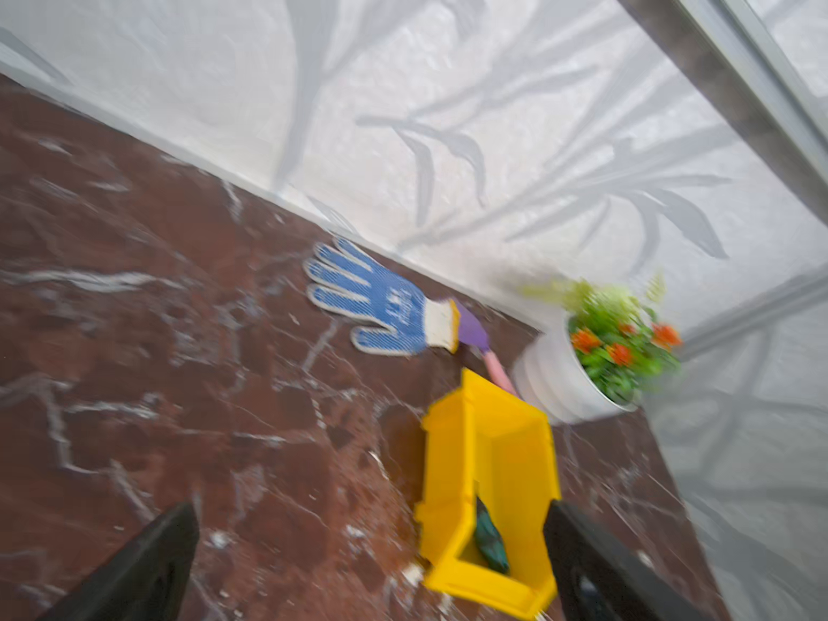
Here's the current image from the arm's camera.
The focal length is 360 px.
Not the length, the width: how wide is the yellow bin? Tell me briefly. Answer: Edge to edge, the yellow bin spans 12.9cm.
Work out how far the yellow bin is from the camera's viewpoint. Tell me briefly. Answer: The yellow bin appears at a camera distance of 42.9cm.
